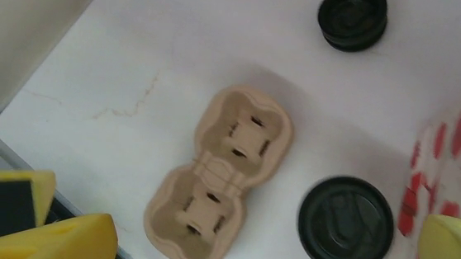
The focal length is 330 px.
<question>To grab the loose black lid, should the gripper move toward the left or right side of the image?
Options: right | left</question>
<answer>right</answer>
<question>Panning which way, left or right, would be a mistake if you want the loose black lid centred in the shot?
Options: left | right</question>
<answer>left</answer>
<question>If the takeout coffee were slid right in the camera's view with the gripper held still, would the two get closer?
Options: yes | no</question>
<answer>no</answer>
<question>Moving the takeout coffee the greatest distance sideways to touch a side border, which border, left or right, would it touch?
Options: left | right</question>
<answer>left</answer>
